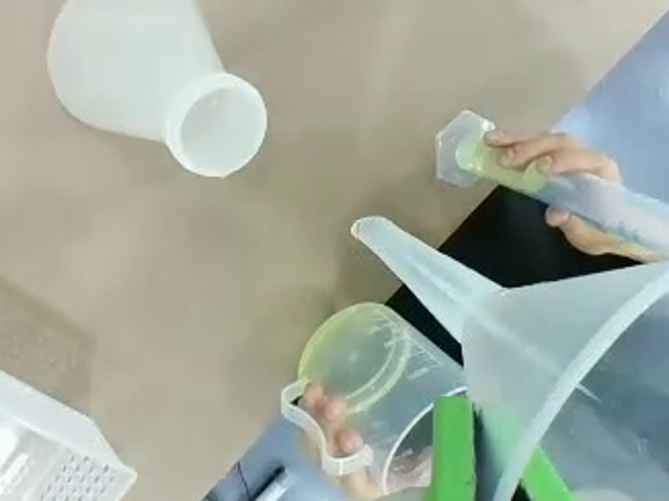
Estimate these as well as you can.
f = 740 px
What is the distance between the spot at pixel <19, 483> and the whitish conical flask at pixel <159, 64>, measured point to point, in m?
0.391
Which is the closer of the two, the spot at pixel <460, 148> or the whitish conical flask at pixel <159, 64>?
whitish conical flask at pixel <159, 64>
Camera-wise, the spot at pixel <91, 426> or the spot at pixel <553, 239>, which is closer?
spot at pixel <91, 426>
